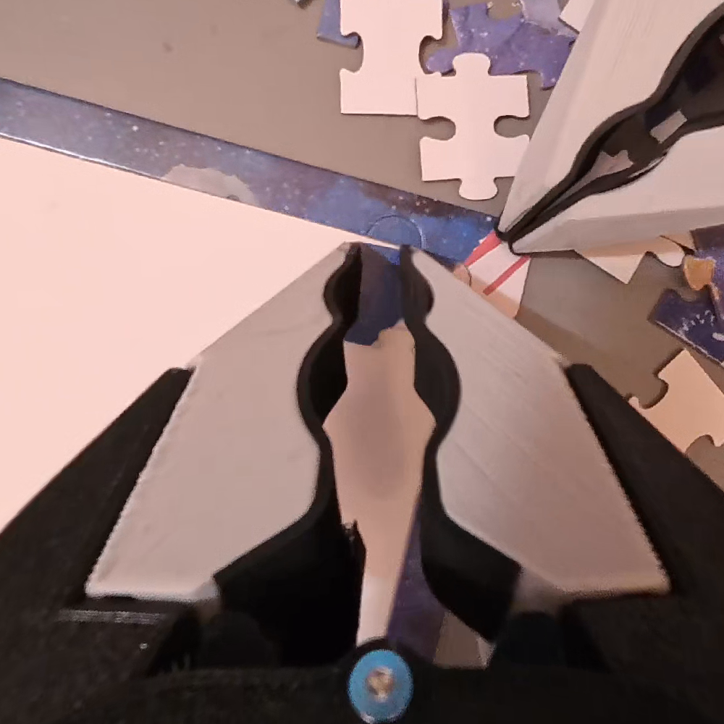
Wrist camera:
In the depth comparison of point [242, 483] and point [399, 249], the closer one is point [242, 483].
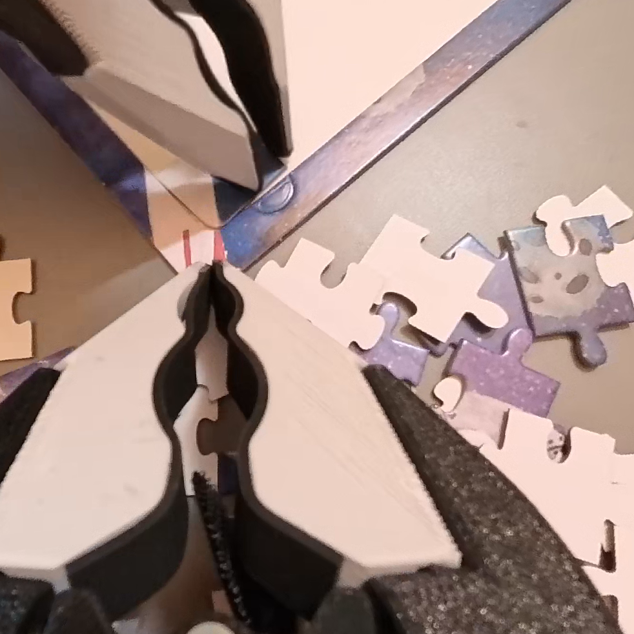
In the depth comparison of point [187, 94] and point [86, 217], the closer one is point [187, 94].
